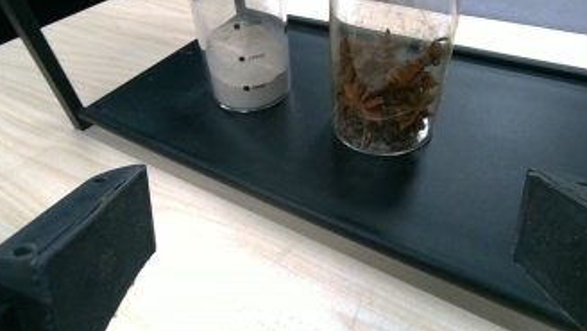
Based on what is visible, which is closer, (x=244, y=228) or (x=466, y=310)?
(x=466, y=310)

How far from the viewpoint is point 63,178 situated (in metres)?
0.246

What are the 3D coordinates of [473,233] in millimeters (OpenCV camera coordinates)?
(87, 33, 188)

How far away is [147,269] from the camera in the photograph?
19.3cm

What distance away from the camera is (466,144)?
0.232 m

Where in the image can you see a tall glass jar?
(387,45)

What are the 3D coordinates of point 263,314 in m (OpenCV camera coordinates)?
(-0.013, 0.066, 0.173)

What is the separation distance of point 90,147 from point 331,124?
166mm

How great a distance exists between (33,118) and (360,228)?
0.869 ft

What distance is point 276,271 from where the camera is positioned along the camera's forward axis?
0.188m

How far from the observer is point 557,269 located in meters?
0.083

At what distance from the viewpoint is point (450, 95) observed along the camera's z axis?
0.875 ft

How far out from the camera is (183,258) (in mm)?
197

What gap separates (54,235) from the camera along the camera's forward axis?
0.063 meters

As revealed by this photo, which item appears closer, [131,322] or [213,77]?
[131,322]

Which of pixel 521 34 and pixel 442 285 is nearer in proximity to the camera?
pixel 442 285

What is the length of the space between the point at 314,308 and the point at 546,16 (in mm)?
2129

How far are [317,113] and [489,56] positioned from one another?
0.467 feet

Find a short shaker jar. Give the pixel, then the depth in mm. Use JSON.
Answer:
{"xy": [240, 22], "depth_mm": 222}
